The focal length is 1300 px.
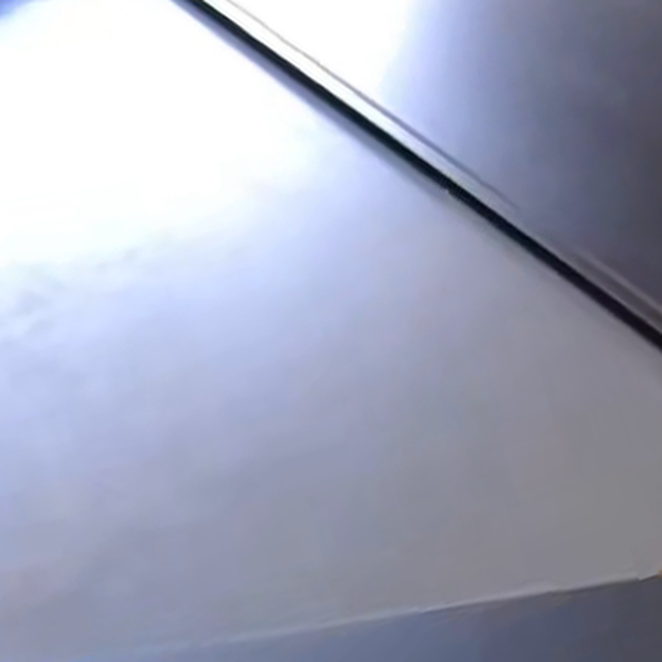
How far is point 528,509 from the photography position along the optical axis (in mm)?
720

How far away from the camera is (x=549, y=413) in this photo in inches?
29.84

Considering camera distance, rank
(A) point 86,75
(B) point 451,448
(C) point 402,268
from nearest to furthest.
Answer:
1. (B) point 451,448
2. (C) point 402,268
3. (A) point 86,75

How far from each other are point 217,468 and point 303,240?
174 millimetres

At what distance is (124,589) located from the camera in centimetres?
71.0

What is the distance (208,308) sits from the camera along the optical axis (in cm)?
81.9

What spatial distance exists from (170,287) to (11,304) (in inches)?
3.67

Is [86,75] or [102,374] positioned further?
[86,75]

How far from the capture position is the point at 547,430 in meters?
0.75

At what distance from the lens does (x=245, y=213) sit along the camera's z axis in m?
0.88

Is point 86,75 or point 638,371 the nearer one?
point 638,371

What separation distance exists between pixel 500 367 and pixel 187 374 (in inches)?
7.26

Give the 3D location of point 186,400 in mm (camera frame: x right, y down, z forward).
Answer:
(-82, 39, 778)

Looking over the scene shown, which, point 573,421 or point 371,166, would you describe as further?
point 371,166

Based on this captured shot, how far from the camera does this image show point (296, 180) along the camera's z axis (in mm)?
891

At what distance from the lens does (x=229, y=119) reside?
3.120ft

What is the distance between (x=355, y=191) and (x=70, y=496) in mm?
277

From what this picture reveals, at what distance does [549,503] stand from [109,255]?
1.072 feet

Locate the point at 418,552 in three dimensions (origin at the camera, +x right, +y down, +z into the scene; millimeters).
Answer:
(48, 119, 714)

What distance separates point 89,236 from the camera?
2.848 feet

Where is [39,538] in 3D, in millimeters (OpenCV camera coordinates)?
(-150, 107, 722)

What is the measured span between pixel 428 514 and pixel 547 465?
0.07 m

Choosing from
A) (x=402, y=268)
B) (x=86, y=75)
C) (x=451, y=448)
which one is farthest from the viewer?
(x=86, y=75)
